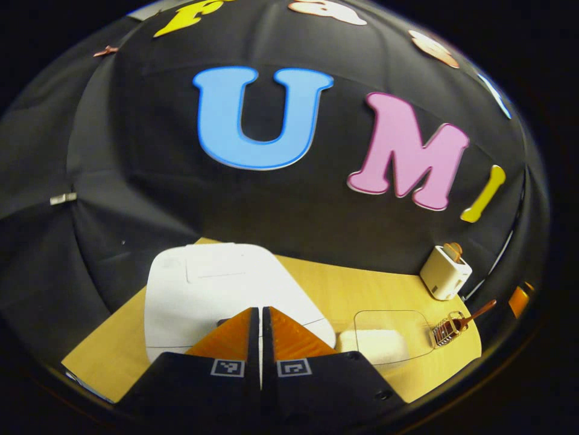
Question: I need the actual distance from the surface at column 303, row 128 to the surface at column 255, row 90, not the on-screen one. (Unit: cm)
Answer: ~15.8 cm.

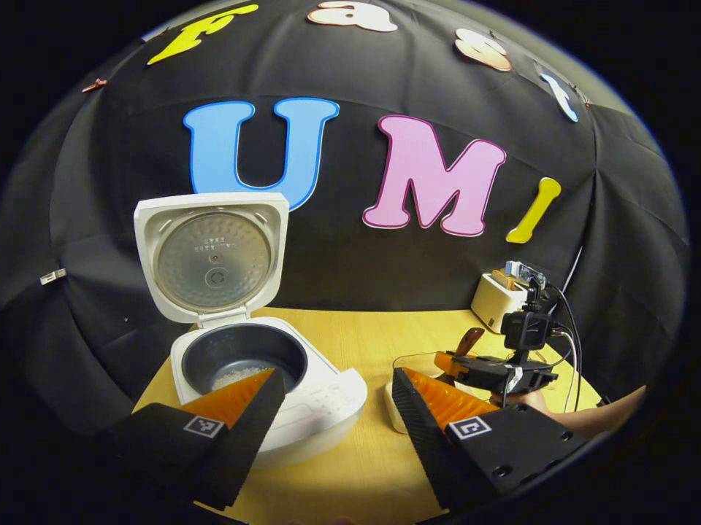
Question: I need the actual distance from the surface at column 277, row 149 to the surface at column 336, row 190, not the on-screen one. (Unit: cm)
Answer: ~17.0 cm.

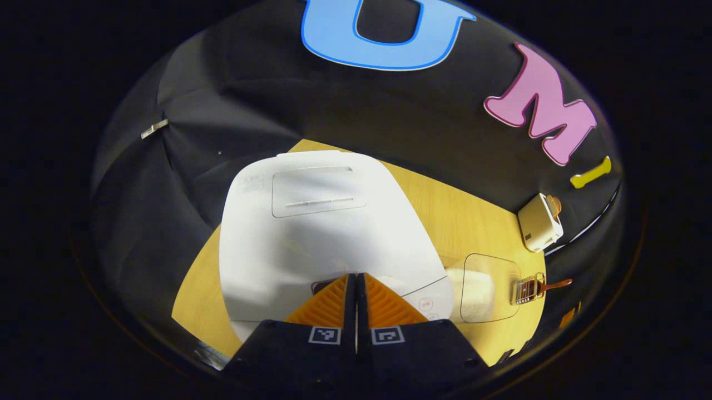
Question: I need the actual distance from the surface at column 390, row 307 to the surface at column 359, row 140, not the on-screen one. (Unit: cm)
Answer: ~50.8 cm.

